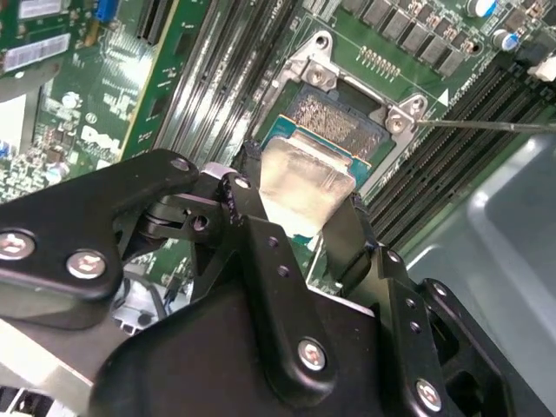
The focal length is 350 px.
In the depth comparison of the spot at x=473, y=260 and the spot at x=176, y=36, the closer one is the spot at x=176, y=36.
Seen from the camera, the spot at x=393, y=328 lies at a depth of 0.081 m.
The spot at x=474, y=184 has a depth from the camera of 0.192 m.
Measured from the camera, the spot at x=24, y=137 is 0.174 m away.
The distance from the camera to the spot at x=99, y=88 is 0.166 m.
